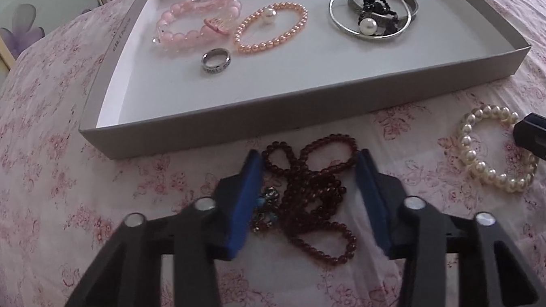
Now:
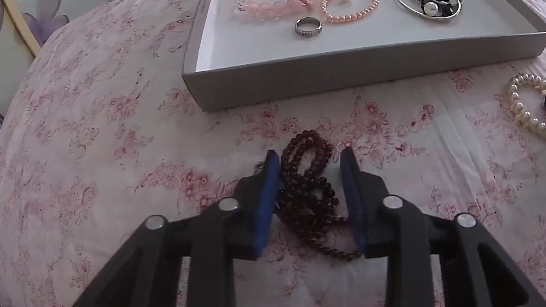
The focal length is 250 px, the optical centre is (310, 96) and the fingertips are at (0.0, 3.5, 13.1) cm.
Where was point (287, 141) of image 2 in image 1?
[174, 199]
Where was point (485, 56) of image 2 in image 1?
[432, 86]
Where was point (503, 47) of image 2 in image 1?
[458, 74]
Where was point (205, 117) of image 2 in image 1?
[113, 164]
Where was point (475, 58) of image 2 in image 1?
[419, 91]
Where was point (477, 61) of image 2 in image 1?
[422, 93]
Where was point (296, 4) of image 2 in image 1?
[209, 32]
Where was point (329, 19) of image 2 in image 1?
[241, 49]
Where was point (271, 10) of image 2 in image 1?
[185, 41]
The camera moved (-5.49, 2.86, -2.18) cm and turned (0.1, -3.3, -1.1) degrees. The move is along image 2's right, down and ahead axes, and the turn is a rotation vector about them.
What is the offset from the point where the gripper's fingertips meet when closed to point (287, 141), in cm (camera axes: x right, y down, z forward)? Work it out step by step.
In image 1: (174, 199)
Lens distortion: too large to triangulate
Depth by eye ≈ 13.6 cm
Right of the camera = (x − centre x) × depth / focal length = (287 − 310) × 13.6 / 250 = -1.3 cm
Down from the camera = (y − centre y) × depth / focal length = (141 − 96) × 13.6 / 250 = 2.4 cm
From the fingertips = (right, down, depth) − fingertips = (-1.3, 2.4, 13.6) − (0.0, 3.5, 13.1) = (-1.3, -1.1, 0.5) cm
Between the fingers? maybe
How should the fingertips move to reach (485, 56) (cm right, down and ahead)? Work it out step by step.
In image 1: (432, 86)
Lens distortion: too large to triangulate
Depth by eye ≈ 15.7 cm
Right of the camera ≈ 13.6 cm
Down from the camera ≈ -3.1 cm
From the fingertips = (right, down, depth) − fingertips = (13.6, -3.1, 15.7) − (0.0, 3.5, 13.1) = (13.6, -6.6, 2.6) cm
Between the fingers? no
